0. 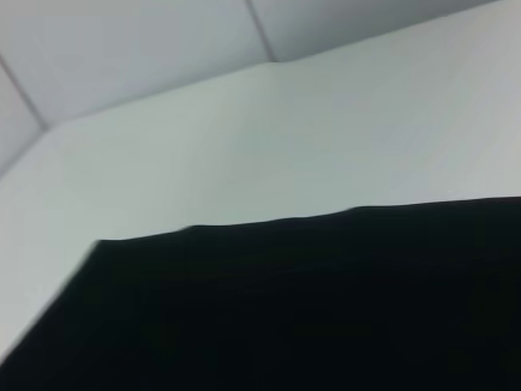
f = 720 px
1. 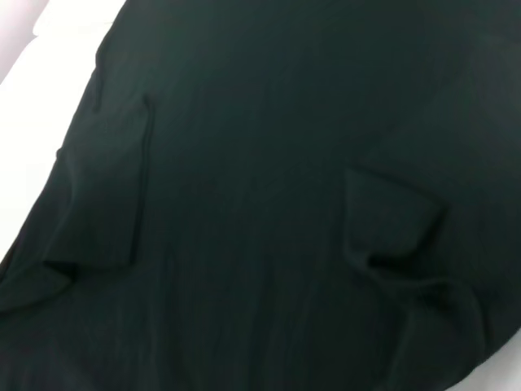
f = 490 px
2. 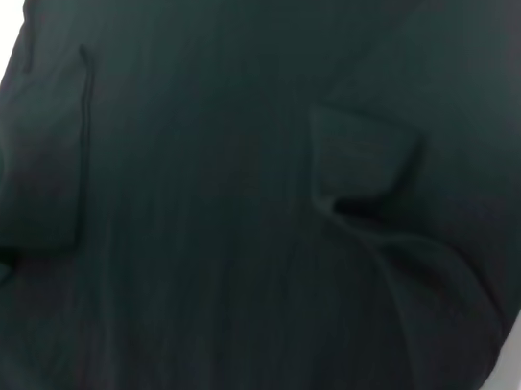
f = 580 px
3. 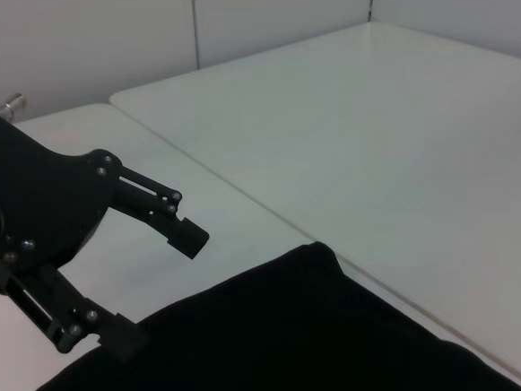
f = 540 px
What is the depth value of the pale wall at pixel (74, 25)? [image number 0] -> 99.6 cm, roughly.
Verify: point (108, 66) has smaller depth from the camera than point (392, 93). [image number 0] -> no
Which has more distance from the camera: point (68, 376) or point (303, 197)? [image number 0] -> Point (303, 197) is further.
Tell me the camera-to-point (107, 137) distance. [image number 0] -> It's about 98.7 cm away.
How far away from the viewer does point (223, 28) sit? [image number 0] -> 94.5 cm or so.
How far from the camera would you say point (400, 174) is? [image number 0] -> I'd say 60.3 cm.
